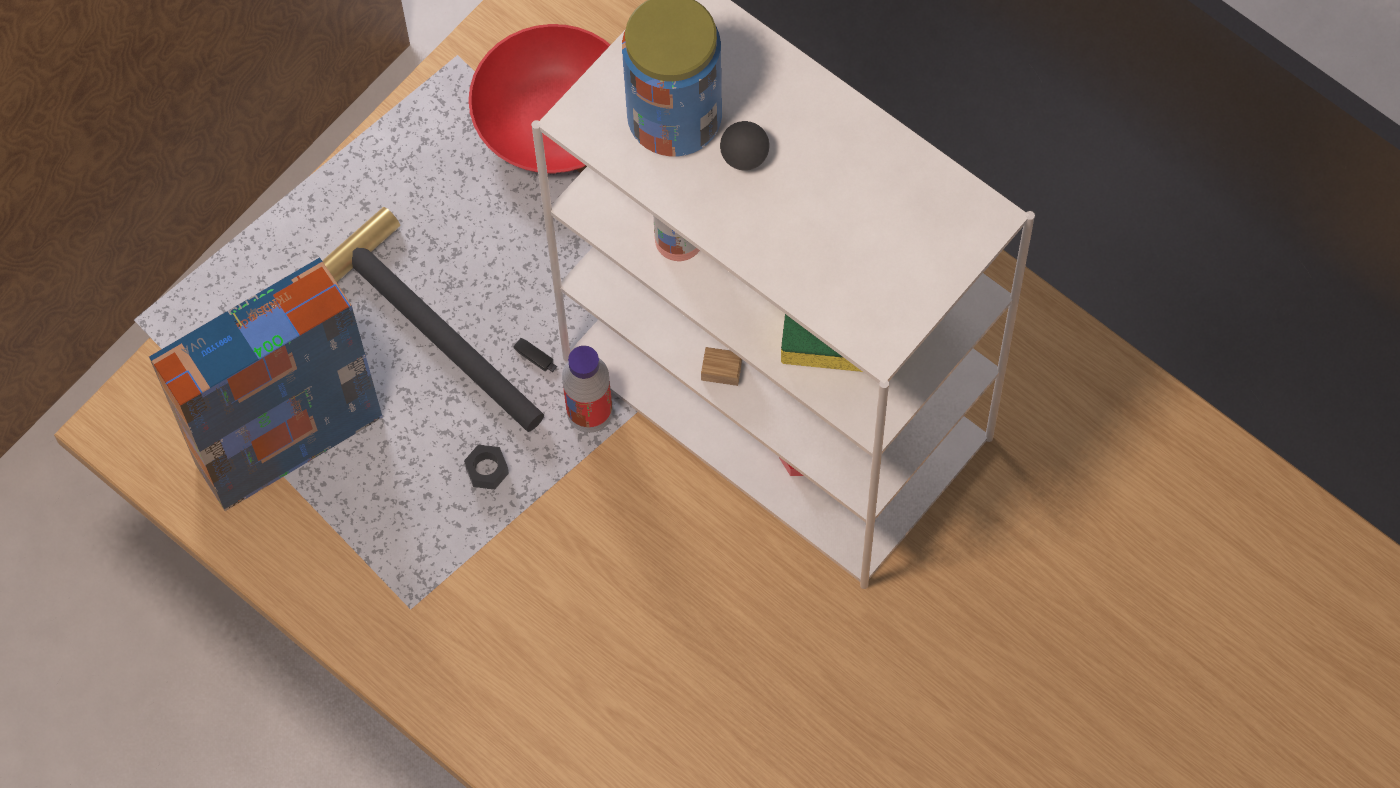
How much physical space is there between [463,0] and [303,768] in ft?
3.429

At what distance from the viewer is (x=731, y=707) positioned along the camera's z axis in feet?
10.583

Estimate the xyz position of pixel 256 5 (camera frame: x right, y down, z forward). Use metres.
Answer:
(-0.517, -0.453, 3.848)

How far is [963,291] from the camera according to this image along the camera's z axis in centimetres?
281.7

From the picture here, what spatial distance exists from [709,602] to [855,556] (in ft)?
0.499

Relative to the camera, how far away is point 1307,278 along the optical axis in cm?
325.9

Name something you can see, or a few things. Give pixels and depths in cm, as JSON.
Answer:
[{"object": "plug", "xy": [534, 355], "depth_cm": 336.1}, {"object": "bottle", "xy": [587, 390], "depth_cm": 324.2}]

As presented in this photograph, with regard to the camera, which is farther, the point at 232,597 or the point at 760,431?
the point at 232,597

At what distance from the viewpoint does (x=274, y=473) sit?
330.3 centimetres

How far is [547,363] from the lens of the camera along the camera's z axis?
335.8cm

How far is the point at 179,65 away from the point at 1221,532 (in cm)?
132.8

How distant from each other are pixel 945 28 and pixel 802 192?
60.4 cm

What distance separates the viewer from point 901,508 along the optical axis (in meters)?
3.293

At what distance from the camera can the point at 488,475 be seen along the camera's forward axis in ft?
10.823

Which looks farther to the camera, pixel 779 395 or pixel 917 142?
pixel 779 395

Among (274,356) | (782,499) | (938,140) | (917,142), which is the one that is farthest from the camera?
(938,140)

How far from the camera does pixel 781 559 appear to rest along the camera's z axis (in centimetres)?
328.3

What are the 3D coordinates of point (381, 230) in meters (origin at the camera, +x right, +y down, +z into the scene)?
(-0.328, -0.169, 3.399)
